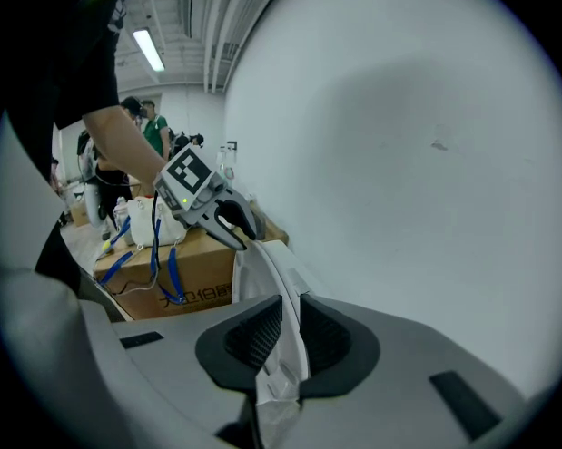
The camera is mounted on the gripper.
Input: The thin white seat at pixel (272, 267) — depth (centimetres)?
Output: 21.4 cm.
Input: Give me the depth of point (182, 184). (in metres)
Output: 0.171 m.
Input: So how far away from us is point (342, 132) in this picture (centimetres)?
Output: 29.3 cm.
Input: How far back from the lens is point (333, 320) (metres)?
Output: 0.064 m.
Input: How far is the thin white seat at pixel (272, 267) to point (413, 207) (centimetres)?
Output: 27.0 cm.
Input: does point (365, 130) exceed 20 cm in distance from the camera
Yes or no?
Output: Yes.
